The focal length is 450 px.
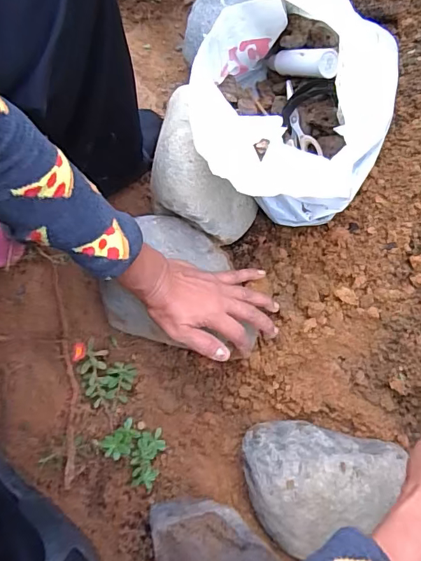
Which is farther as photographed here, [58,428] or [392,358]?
[58,428]

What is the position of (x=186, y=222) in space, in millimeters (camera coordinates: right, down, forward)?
(-30, -81, 593)

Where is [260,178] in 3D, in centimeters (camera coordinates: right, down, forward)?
(4.8, -9.9, 41.5)

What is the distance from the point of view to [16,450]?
0.678 metres

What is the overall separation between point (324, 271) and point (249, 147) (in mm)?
219

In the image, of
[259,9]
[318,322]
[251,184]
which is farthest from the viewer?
[318,322]

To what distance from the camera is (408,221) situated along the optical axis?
523 millimetres

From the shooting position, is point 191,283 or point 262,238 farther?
point 262,238

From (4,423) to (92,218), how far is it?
0.383 m

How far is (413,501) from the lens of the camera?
343 mm

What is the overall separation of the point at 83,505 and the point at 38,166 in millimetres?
477

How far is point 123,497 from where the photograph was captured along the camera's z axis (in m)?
0.657

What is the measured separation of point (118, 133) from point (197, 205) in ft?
0.414

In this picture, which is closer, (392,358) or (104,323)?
(392,358)

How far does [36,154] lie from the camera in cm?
33.7

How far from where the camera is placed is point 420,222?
0.519 meters

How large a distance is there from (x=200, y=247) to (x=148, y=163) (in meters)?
0.168

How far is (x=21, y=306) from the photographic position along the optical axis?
694 millimetres

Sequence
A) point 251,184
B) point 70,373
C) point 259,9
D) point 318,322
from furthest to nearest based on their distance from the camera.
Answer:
point 70,373 → point 318,322 → point 259,9 → point 251,184

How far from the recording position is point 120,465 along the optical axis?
658 millimetres

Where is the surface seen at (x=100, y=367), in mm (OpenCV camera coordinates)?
(-133, 99, 645)

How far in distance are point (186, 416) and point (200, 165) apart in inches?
13.59

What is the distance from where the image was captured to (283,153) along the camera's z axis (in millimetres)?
427
